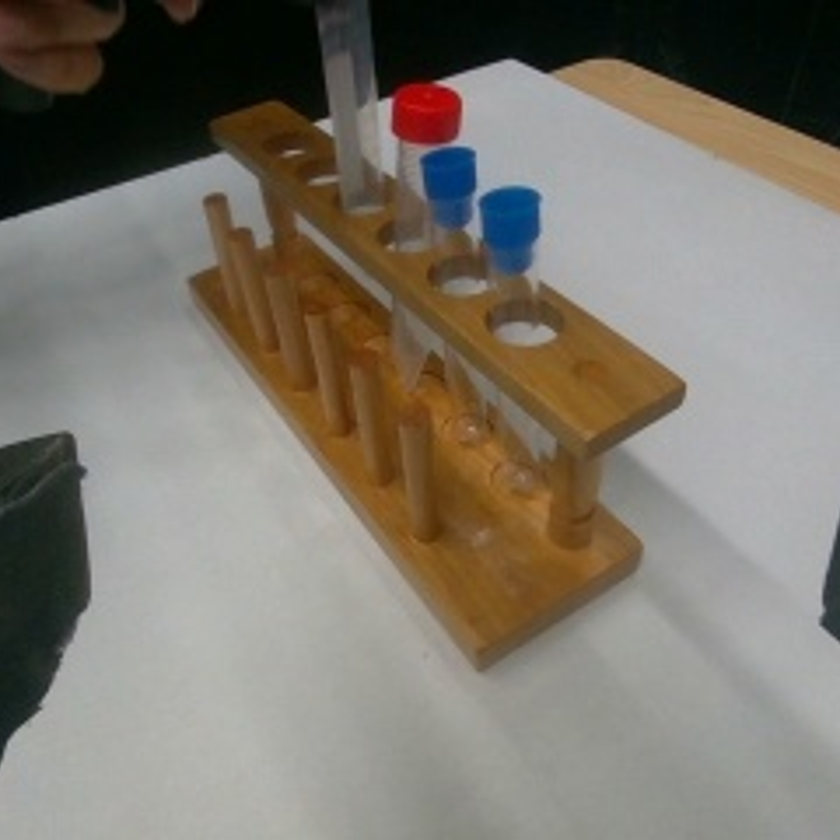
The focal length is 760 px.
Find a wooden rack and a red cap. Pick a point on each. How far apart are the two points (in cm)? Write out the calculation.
Wooden rack: at (509, 554), depth ~ 24.9 cm
Red cap: at (425, 103), depth ~ 22.1 cm
Difference in the image plane ~ 13.9 cm
Depth difference = 24.9 - 22.1 = 2.8 cm
Straight-line distance = sqrt(difference in the image plane**2 + depth difference**2) = sqrt(13.9**2 + 2.8**2) = 14.2 cm
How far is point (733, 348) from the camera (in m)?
0.33
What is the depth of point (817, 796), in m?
0.20
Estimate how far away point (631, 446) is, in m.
0.30
